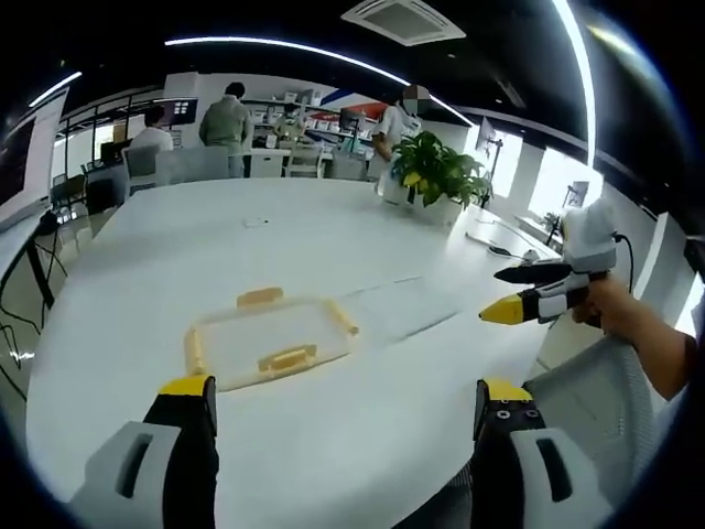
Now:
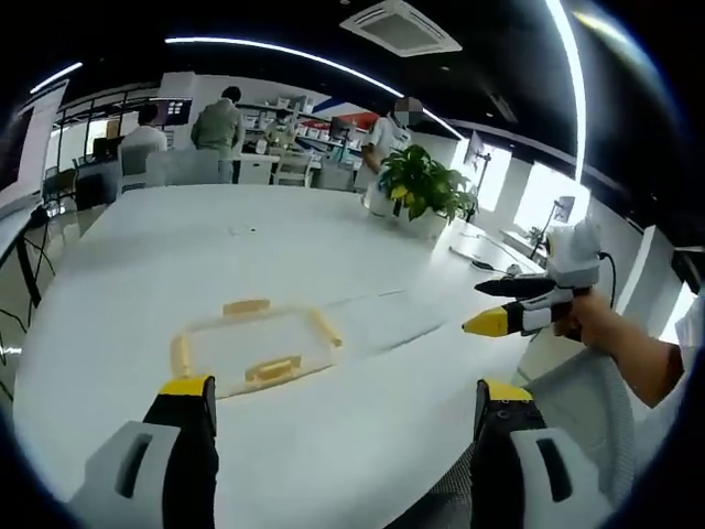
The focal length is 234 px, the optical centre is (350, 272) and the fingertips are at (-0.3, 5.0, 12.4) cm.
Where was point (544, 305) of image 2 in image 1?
[560, 292]
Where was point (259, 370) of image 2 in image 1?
[273, 360]
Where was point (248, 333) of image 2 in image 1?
[262, 323]
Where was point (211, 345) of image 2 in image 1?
[225, 337]
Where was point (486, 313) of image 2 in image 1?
[502, 301]
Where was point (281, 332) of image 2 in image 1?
[296, 322]
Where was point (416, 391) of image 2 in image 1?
[433, 381]
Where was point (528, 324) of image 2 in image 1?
[544, 311]
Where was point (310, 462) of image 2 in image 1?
[322, 453]
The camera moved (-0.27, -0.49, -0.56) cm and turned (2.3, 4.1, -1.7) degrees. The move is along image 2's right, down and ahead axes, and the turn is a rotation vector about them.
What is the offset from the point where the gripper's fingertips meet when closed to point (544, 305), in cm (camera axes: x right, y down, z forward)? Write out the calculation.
In image 1: (560, 292)
Lens distortion: too large to triangulate
Depth ≈ 18.0 cm
Right of the camera ≈ 20.5 cm
Down from the camera ≈ 3.6 cm
Offset = (right, down, depth) - fingertips = (20.5, 3.6, 18.0) - (-0.3, 5.0, 12.4) = (20.8, -1.4, 5.6) cm
Between the fingers? no
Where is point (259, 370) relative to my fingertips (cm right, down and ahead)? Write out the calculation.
In image 1: (273, 360)
Lens distortion: too large to triangulate
Depth ≈ 20.2 cm
Right of the camera ≈ -8.9 cm
Down from the camera ≈ 9.7 cm
Offset = (right, down, depth) - fingertips = (-8.9, 9.7, 20.2) - (-0.3, 5.0, 12.4) = (-8.6, 4.7, 7.8) cm
Between the fingers? no
